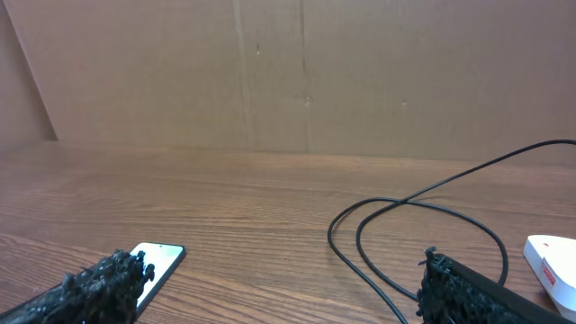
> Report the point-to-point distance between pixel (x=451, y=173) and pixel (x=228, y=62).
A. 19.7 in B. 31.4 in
A. 19.7 in
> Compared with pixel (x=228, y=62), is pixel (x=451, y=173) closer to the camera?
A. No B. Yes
B. Yes
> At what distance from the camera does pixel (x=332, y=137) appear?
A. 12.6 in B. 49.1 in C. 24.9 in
C. 24.9 in
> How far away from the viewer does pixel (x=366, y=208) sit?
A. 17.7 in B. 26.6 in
A. 17.7 in
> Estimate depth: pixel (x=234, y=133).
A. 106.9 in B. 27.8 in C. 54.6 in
B. 27.8 in
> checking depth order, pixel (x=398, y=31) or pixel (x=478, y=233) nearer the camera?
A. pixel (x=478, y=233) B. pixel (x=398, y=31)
A. pixel (x=478, y=233)
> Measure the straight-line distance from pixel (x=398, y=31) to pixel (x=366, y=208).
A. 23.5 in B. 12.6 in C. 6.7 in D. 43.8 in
B. 12.6 in
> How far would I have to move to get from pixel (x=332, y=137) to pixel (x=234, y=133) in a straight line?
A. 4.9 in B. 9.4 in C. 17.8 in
B. 9.4 in
